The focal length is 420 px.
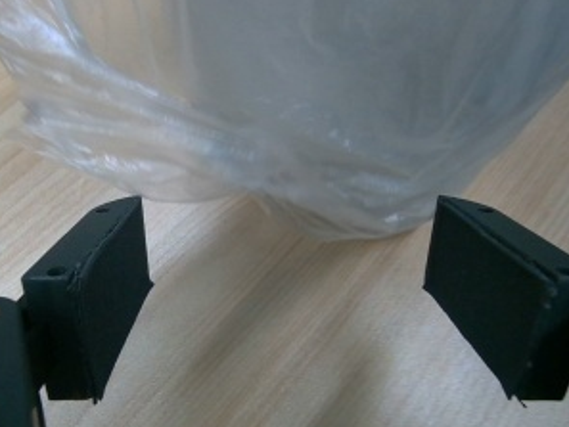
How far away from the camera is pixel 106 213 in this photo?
0.296 feet

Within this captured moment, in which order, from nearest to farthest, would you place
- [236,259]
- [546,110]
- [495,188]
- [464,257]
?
[464,257]
[236,259]
[495,188]
[546,110]

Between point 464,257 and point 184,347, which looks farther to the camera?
point 184,347

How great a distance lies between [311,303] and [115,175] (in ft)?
0.28

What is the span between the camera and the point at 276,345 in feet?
0.41

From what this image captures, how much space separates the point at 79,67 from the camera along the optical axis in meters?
0.17

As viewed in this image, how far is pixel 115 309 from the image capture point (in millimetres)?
82

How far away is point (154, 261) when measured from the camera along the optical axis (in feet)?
0.44

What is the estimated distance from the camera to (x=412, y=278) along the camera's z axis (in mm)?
138

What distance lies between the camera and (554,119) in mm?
177

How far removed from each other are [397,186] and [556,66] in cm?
10.1

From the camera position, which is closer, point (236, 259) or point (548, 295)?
point (548, 295)

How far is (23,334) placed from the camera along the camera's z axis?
0.199ft

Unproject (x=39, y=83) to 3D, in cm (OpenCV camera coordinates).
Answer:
(-10.5, -5.6, 17.1)

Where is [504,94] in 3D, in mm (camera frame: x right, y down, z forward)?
(90, -49, 177)

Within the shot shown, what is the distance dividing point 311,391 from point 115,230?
0.07 meters

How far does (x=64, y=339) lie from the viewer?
6.8 cm

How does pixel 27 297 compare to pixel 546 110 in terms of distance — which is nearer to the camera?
pixel 27 297

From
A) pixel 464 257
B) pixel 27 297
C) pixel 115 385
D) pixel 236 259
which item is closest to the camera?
pixel 27 297

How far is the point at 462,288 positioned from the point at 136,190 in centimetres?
10.7

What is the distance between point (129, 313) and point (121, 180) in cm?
7.2

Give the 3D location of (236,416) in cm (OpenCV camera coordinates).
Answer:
(-1.3, 5.6, 11.3)

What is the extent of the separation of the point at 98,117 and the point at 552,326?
0.16m
